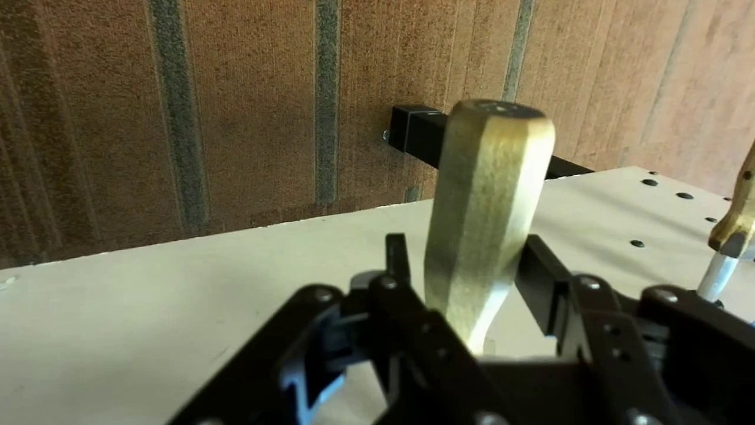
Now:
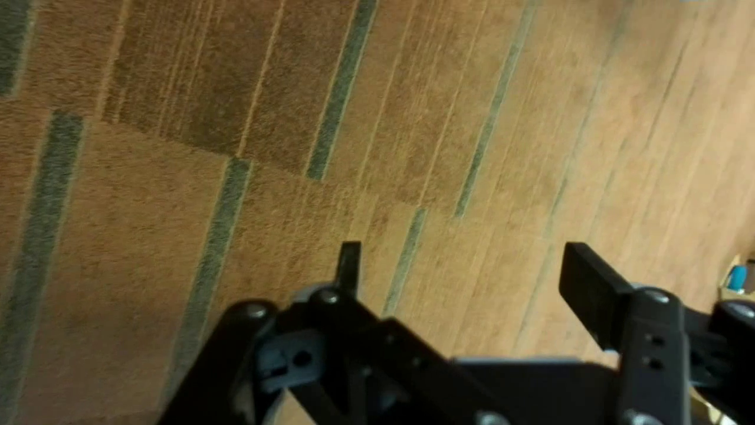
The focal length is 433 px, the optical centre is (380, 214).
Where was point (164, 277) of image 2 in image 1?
[288, 72]
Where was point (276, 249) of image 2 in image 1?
[386, 29]
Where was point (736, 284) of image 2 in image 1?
out of view
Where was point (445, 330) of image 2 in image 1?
[572, 108]
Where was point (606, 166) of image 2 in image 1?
out of view
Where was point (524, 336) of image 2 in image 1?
[661, 108]
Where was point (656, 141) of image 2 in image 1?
out of view
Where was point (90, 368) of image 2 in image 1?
[251, 167]
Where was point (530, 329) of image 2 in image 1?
[669, 98]
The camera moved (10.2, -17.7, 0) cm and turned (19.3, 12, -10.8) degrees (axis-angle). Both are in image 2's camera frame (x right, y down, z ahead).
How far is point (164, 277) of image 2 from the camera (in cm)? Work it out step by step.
Match in image 1: (288, 72)
Lens distortion: small
With the camera's turn undone = (288, 72) rotated by (-19.3, -12, 10.8) degrees = (211, 195)
Shift in y = 195 - 277 = -82 px
Pixels from centre = 195 - 214 = -19 px
Depth = (focal length * move down - pixels from centre * move ahead) / shift = (433 * (-17.7) - (-19) * 0) / (-82) = (-7664.1 - 0) / (-82) = -7664.1 / (-82) = 93.5 cm
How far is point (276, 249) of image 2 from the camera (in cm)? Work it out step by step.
Match in image 1: (386, 29)
Lens distortion: small
With the camera's turn undone = (386, 29) rotated by (-19.3, -12, 10.8) degrees = (316, 179)
Shift in y = 179 - 249 = -70 px
Pixels from centre = 179 - 214 = -35 px
Depth = (focal length * move down - pixels from centre * move ahead) / shift = (433 * (-17.7) - (-35) * 0) / (-70) = (-7664.1 - 0) / (-70) = -7664.1 / (-70) = 109.5 cm
